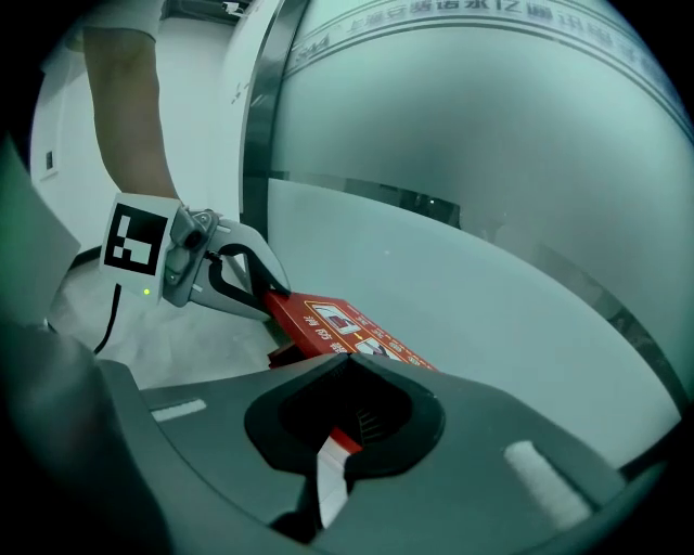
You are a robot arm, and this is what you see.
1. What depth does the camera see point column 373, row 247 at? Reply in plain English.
Point column 373, row 247 appears at a camera distance of 0.411 m.
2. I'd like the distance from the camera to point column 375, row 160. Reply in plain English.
The photo places point column 375, row 160 at a depth of 0.339 m.
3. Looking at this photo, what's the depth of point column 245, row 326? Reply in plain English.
The camera sees point column 245, row 326 at a depth of 0.859 m.
